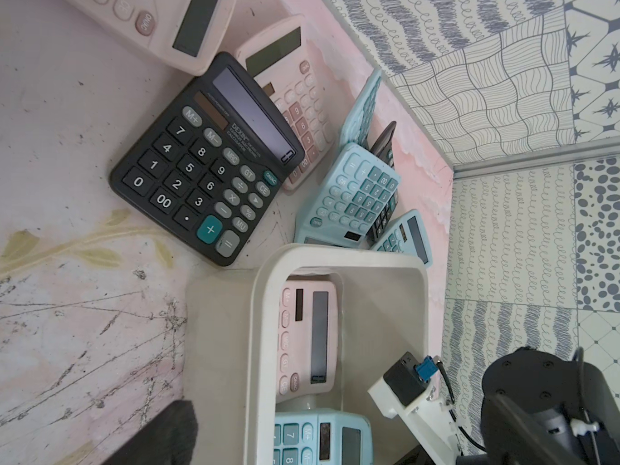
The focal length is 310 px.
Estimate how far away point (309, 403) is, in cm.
35.0
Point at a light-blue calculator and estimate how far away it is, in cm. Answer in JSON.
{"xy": [337, 217], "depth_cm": 38.4}
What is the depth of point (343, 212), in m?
0.39
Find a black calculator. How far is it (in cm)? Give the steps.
Position in the image: (201, 173)
Edge pixels: (164, 227), (264, 92)
Apparent size = √((264 - 164)² + (227 - 92)²) = 168 px
Physical size ≈ 14.6 cm
Depth = focal length · physical size / apparent size = 310 · 14.6 / 168 = 26.9 cm
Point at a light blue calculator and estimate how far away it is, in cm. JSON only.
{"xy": [322, 453], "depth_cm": 30.0}
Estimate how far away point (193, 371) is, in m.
0.24
